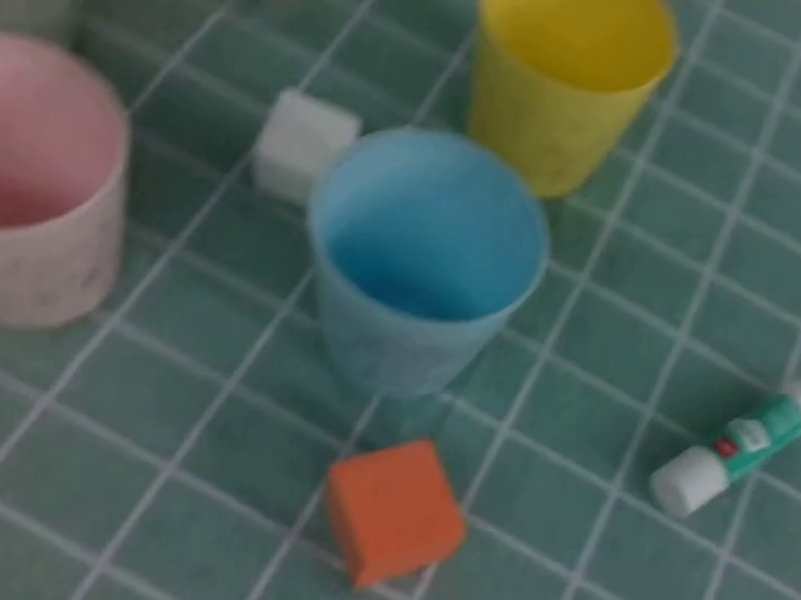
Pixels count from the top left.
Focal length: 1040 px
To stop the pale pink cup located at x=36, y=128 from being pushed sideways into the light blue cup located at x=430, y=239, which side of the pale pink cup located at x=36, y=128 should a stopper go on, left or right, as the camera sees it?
right
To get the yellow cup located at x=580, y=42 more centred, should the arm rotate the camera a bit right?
yes
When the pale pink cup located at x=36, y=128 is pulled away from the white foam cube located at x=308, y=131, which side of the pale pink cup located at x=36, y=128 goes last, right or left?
right
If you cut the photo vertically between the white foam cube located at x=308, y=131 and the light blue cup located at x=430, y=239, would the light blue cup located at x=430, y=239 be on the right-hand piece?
yes
